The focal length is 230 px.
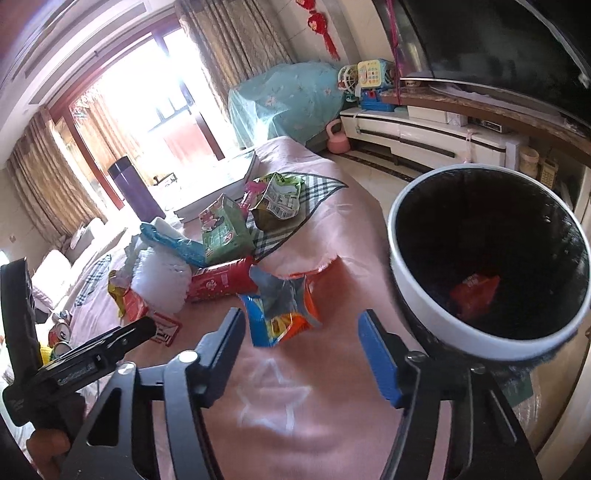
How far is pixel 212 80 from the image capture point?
1627 mm

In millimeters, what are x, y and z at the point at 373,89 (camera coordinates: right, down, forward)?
(439, -982, 1052)

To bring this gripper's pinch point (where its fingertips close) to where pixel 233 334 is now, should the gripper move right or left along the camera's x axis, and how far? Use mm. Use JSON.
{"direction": "left", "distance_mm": 31}

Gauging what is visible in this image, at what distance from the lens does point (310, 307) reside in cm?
13.8

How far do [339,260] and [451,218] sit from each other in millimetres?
151

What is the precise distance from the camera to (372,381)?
114 mm

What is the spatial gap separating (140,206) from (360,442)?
0.577 m

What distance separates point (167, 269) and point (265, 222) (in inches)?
4.79

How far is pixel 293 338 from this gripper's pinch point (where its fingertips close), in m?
0.038

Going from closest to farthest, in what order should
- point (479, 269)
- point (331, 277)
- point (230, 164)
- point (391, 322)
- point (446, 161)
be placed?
point (391, 322) → point (331, 277) → point (479, 269) → point (230, 164) → point (446, 161)

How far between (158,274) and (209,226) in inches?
3.84

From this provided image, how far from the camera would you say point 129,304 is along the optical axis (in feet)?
0.643

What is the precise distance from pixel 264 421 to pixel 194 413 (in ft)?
0.317

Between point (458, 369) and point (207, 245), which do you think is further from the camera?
point (207, 245)

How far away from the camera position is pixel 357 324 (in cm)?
14.3

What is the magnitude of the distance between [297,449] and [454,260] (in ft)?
0.859

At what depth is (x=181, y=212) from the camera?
1.243ft

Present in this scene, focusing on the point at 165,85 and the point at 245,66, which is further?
the point at 165,85

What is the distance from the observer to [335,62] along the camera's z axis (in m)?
1.312

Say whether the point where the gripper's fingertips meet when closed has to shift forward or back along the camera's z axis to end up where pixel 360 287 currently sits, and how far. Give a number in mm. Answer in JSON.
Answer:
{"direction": "forward", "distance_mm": 29}

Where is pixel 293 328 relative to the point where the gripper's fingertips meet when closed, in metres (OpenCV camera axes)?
(-0.005, 0.011, 0.010)

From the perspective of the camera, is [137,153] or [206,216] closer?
[206,216]

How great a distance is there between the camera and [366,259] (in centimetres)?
17.7

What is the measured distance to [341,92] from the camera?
1.293m

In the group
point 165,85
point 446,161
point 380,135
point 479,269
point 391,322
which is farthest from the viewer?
point 165,85

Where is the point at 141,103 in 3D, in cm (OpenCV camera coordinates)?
(-245.3, -232.4, 227.1)

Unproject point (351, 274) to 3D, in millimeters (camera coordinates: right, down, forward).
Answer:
(38, 16, 168)
